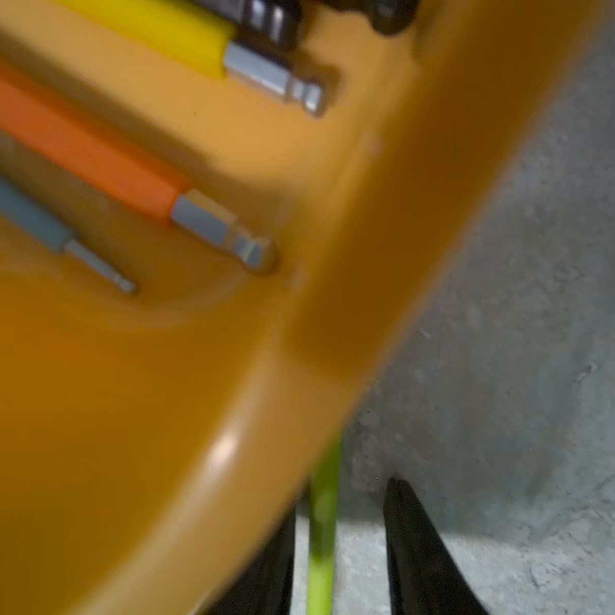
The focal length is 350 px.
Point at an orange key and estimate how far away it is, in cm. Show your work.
Location: (74, 150)
Edge pixels: (40, 153), (71, 104)
Size in the image = √((71 − 40)² + (153 − 104)²) = 58 px
Physical size ≈ 1.1 cm
Depth = focal length × physical size ÷ size in the image = 350 × 1.1 ÷ 58 = 6.6 cm
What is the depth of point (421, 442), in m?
0.09
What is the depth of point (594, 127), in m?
0.07
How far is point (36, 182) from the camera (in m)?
0.08
